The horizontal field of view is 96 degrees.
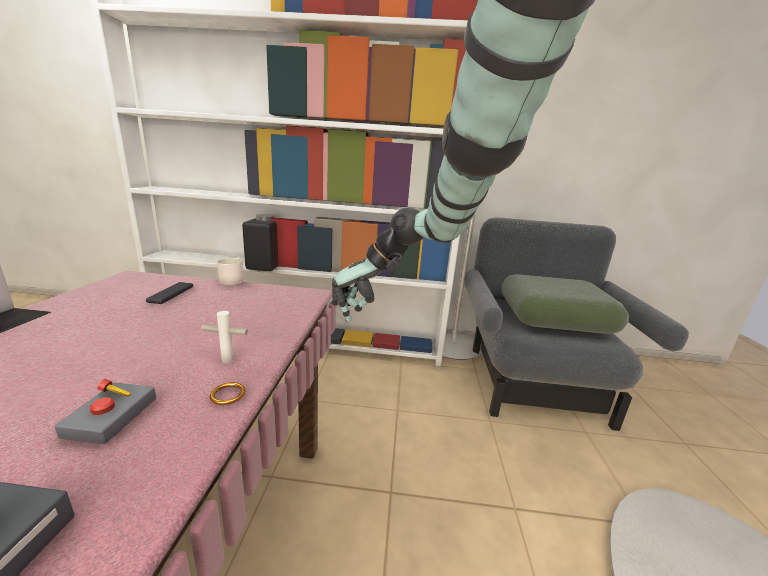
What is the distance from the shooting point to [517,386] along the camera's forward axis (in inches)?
73.02

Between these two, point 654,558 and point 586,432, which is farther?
point 586,432

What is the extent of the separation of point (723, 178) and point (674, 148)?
1.263 feet

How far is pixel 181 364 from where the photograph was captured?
0.845 meters

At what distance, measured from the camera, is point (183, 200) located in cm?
229.2

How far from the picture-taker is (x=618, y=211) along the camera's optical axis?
2327mm

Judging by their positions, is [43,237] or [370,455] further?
[43,237]

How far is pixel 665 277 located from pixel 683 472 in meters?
1.387

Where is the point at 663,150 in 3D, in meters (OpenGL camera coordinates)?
(1.766, 0.869, -2.183)

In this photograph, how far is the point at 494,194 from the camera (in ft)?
7.745

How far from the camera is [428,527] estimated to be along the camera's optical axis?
4.215 ft

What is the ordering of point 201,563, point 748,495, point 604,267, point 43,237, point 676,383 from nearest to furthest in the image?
point 201,563, point 748,495, point 604,267, point 676,383, point 43,237

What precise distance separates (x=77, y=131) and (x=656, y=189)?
4.008 metres

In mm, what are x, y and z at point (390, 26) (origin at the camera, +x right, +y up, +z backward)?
(32, 1307, -1727)

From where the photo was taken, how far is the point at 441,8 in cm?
170.5

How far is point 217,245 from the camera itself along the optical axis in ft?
7.800

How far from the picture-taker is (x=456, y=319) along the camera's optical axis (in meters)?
2.536

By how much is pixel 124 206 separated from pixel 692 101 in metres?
3.904

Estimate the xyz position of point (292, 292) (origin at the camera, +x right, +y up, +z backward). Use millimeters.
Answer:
(-354, -17, -1338)

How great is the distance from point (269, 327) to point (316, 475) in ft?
2.587

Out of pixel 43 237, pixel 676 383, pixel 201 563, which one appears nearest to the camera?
pixel 201 563

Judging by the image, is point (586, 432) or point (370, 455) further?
point (586, 432)

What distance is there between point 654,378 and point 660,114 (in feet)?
5.604
